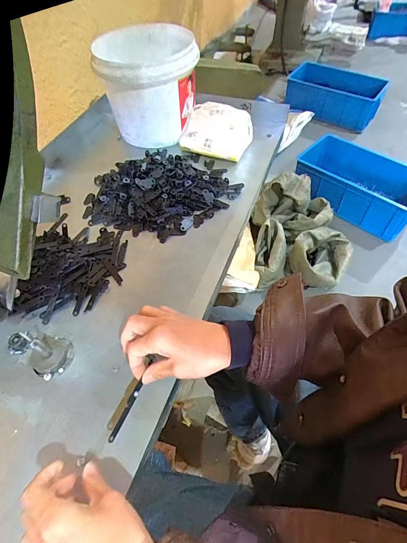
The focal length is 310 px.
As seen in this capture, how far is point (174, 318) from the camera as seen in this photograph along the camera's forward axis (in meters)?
0.325

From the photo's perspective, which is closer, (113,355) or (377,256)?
(113,355)

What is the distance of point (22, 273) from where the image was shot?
249 mm

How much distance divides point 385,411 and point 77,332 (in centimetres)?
33.9

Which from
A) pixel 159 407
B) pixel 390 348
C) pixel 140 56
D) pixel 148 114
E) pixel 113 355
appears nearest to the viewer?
pixel 390 348

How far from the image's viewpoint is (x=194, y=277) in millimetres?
439

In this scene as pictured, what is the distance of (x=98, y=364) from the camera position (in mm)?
368

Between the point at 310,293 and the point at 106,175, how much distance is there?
1.049m

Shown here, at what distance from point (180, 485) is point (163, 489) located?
0.027 m

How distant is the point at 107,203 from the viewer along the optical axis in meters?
0.516

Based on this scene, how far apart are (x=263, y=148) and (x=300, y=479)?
1.825ft

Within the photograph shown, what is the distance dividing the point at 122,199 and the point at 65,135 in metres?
0.236

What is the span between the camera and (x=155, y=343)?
30.3cm

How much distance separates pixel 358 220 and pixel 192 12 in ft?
6.113

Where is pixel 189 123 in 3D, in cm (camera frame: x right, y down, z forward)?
(-2.6, -27.8, 57.9)

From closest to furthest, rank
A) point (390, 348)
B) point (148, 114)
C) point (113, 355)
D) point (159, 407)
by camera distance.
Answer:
1. point (390, 348)
2. point (159, 407)
3. point (113, 355)
4. point (148, 114)

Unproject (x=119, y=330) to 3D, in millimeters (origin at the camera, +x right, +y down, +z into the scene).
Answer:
(-108, 75, 393)

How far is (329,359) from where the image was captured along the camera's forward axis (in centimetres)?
30.6

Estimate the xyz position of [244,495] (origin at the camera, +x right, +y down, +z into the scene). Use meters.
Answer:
(0.061, 0.334, 0.460)

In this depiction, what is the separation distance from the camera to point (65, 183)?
1.881 feet

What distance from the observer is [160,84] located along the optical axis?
0.516 m

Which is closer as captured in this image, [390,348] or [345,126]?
[390,348]
